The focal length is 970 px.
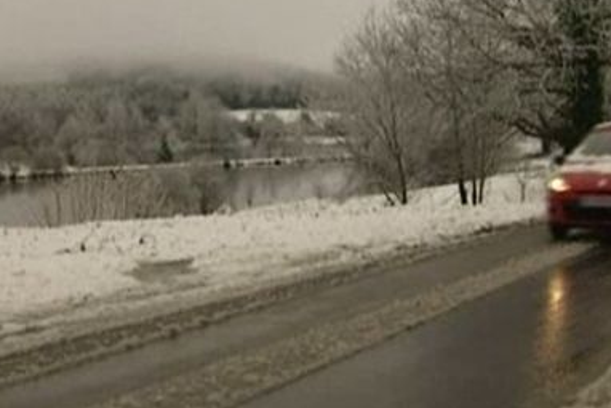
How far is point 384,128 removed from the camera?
3853cm

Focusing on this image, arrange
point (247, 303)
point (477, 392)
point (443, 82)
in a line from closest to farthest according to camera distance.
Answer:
point (477, 392)
point (247, 303)
point (443, 82)

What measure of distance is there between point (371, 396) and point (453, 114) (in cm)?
2501

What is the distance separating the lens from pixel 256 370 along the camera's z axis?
271 inches

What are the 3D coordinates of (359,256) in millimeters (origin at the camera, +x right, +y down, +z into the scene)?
(734, 724, 13289)

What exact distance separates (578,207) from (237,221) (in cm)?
823

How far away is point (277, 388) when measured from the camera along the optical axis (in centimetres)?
640

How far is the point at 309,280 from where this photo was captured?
36.7 ft

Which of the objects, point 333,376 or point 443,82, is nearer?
point 333,376

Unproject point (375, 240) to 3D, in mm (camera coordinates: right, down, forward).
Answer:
(1083, 574, 15104)

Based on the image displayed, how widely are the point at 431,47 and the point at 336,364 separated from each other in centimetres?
2526

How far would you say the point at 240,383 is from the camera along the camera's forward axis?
6520 millimetres

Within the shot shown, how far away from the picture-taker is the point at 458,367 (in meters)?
6.82

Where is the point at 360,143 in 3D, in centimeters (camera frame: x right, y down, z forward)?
(231, -254, 4083)

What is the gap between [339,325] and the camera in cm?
840

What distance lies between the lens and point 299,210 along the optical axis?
28.7 metres

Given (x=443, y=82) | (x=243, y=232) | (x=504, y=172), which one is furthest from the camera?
(x=504, y=172)

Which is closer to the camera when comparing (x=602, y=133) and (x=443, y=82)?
(x=602, y=133)

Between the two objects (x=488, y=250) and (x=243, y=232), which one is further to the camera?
(x=243, y=232)

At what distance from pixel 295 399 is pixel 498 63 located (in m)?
23.8

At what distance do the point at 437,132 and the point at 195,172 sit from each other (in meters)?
16.7

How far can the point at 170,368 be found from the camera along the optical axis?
23.1 ft

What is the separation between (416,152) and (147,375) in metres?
34.3
